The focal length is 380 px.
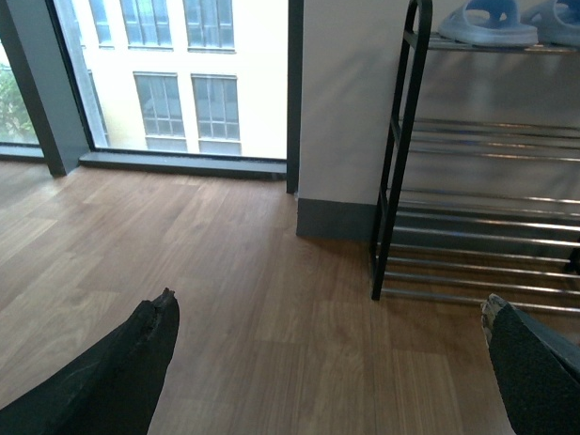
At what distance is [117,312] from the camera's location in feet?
2.620

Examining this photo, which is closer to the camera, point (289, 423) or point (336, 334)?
point (289, 423)

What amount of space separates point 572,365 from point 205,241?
981 mm

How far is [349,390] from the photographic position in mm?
634

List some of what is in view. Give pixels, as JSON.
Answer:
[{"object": "window", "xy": [181, 70]}]

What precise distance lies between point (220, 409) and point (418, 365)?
0.358 metres

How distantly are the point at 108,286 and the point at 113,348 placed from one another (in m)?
0.894

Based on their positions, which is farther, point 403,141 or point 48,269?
point 48,269

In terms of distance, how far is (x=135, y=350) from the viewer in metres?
0.076

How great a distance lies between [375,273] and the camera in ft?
2.637

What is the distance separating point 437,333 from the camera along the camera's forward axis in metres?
0.732

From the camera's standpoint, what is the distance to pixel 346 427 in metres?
0.579

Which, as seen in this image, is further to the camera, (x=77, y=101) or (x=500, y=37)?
(x=77, y=101)

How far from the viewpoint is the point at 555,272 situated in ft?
2.831

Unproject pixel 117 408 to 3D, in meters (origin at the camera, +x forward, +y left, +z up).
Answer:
(0.072, 0.033, -0.037)

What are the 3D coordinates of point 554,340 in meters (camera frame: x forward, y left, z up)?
(0.076, -0.055, -0.026)

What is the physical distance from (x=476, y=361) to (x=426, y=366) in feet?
0.317

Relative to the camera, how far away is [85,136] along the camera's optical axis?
151.9cm
